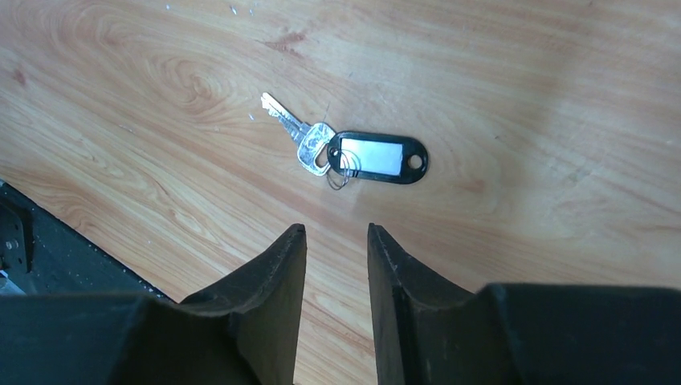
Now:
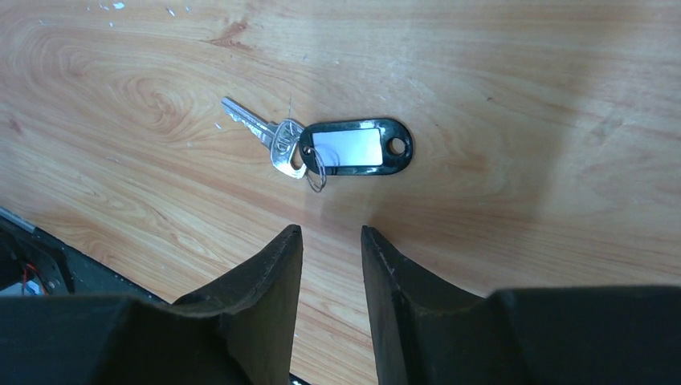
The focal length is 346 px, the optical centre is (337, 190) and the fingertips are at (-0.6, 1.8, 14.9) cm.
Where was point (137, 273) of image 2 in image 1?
[116, 244]
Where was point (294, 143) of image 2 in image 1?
[323, 144]
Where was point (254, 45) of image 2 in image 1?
[306, 55]
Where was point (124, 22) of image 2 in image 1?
[182, 8]
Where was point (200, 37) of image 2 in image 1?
[256, 37]
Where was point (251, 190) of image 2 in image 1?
[268, 179]
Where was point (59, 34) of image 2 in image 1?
[106, 3]
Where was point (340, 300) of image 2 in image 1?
[329, 292]
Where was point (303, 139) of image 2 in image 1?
[333, 142]
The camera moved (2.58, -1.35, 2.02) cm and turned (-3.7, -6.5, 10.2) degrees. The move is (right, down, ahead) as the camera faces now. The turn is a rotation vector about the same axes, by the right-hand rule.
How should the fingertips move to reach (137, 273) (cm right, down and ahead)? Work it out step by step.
Same point in image 1: (116, 244)
Lens distortion: small
With the camera's turn undone = (116, 244) rotated by (3.7, 6.5, -10.2) degrees = (179, 251)
Parallax in x = 179 − 137 = 42 px
Pixels from centre = 179 − 337 = -158 px
Depth = (focal length × move right − pixels from centre × move ahead) ÷ parallax = (346 × 2.58 − (-158) × 2.02) ÷ 42 = (892.68 − (-319.16)) ÷ 42 = 1211.84 ÷ 42 = 28.9 cm
Right of the camera ≈ -16.9 cm
Down from the camera ≈ 7.0 cm
Offset = (right, down, depth) − fingertips = (-16.9, 7.0, 28.9) − (-0.6, 1.8, 14.9) = (-16.3, 5.2, 14.0) cm
Between the fingers? no
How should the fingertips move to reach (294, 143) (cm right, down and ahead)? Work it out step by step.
Same point in image 1: (323, 144)
Lens distortion: small
With the camera's turn undone = (323, 144) rotated by (3.7, 6.5, -10.2) degrees = (352, 121)
Parallax in x = 352 − 294 = 58 px
Pixels from centre = 352 − 337 = 15 px
Depth = (focal length × move right − pixels from centre × move ahead) ÷ parallax = (346 × 2.58 − 15 × 2.02) ÷ 58 = (892.68 − 30.3) ÷ 58 = 862.38 ÷ 58 = 14.9 cm
Right of the camera = (x − centre x) × depth ÷ focal length = (294 − 337) × 14.9 ÷ 346 = -1.9 cm
Down from the camera = (y − centre y) × depth ÷ focal length = (143 − 190) × 14.9 ÷ 346 = -2.0 cm
Offset = (right, down, depth) − fingertips = (-1.9, -2.0, 14.9) − (-0.6, 1.8, 14.9) = (-1.3, -3.8, 0.0) cm
Between the fingers? no
